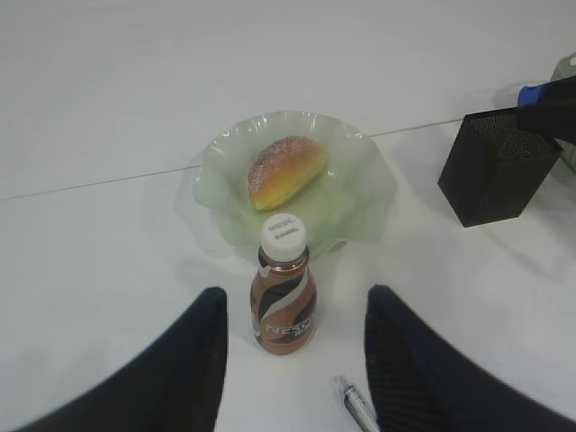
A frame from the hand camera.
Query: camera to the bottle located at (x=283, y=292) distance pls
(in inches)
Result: Somewhere near 13.1 inches.
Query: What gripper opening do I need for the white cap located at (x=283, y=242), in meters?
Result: About 0.031 meters across.
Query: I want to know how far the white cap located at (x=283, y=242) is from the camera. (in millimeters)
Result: Roughly 298 millimeters.
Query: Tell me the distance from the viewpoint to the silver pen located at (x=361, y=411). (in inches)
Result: 14.8 inches, roughly.
